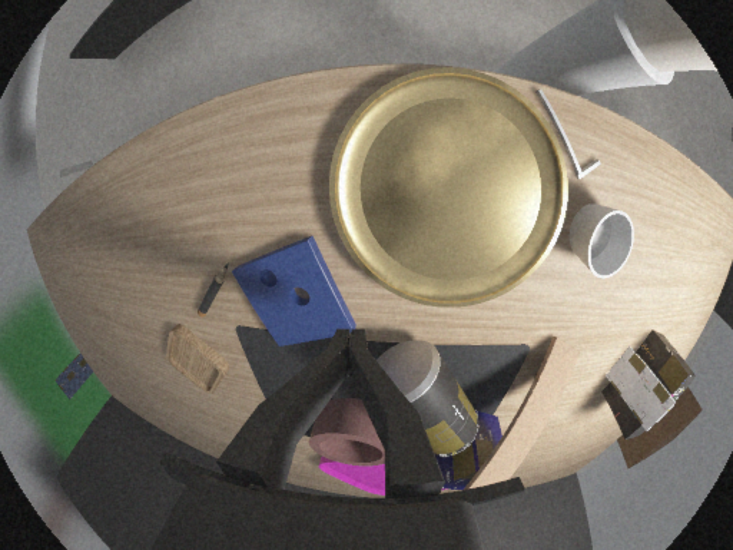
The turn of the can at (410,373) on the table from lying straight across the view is 57°.
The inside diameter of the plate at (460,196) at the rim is 15.6 centimetres.
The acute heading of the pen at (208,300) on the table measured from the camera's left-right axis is 46°.
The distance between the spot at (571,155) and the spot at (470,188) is 8.5 centimetres.
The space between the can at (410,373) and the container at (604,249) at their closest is 13.2 centimetres.
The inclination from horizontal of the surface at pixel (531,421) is 32°.
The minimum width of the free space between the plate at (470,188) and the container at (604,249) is 1.7 centimetres.
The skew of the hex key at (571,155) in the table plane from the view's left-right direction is 51°.
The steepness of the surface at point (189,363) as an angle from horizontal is 2°.
